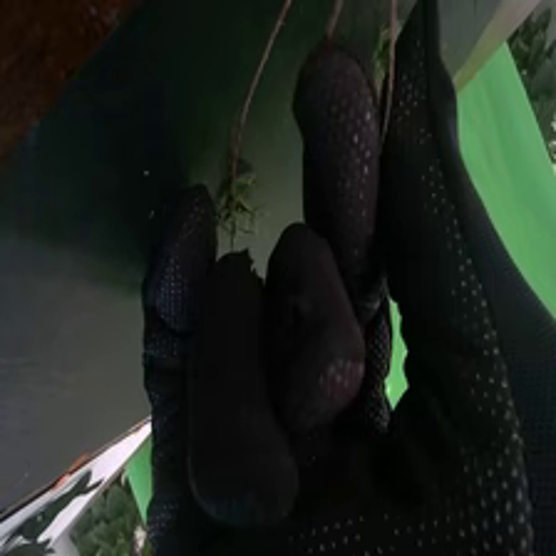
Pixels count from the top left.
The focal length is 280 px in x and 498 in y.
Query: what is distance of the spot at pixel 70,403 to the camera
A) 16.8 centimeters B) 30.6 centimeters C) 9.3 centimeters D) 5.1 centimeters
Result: A)
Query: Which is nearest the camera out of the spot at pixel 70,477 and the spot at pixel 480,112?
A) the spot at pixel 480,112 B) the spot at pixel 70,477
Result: B)
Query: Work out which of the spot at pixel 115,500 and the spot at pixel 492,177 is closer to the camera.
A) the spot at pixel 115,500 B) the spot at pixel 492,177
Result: B)
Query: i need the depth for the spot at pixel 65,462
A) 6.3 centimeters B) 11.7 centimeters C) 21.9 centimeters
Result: C)
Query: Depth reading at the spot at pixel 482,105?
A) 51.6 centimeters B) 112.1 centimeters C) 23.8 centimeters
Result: B)
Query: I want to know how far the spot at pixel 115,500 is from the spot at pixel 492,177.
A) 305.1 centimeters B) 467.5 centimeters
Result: A)
